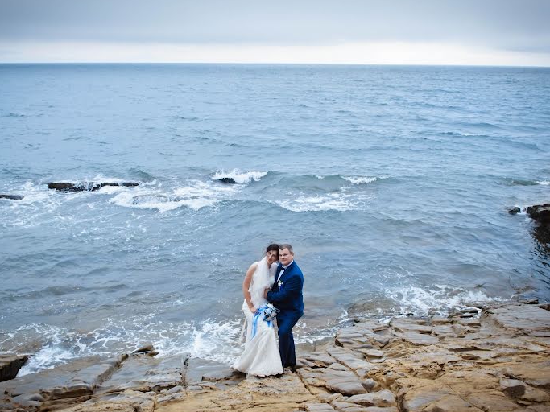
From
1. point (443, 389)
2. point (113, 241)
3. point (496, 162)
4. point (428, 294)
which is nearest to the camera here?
point (443, 389)

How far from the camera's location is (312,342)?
1252cm

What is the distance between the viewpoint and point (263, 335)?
845cm

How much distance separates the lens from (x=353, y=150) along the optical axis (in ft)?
131

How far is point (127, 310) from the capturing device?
47.6ft

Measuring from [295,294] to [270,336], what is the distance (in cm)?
93

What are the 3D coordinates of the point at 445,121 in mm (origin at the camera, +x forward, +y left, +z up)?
(57880, -21664, 10706)

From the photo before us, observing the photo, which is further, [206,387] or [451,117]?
[451,117]

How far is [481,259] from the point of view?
18.6 metres

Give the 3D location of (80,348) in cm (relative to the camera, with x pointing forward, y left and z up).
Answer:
(1229, 548, -402)

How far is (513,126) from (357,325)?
50256 mm

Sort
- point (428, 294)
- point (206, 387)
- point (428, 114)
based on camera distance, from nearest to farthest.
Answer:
point (206, 387) → point (428, 294) → point (428, 114)

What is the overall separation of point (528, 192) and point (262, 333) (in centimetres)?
2491

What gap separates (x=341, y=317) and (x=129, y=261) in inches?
355

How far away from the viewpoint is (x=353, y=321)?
13637 mm

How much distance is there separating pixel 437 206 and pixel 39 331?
20609mm

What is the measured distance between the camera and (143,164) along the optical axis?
33870mm

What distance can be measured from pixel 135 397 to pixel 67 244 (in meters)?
13.3

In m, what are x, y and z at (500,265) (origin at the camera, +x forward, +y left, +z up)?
(18.07, -8.91, -2.35)

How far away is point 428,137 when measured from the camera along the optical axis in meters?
47.2

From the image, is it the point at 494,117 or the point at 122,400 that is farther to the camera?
the point at 494,117

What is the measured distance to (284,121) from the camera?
5722 centimetres

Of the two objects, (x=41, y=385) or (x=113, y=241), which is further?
(x=113, y=241)
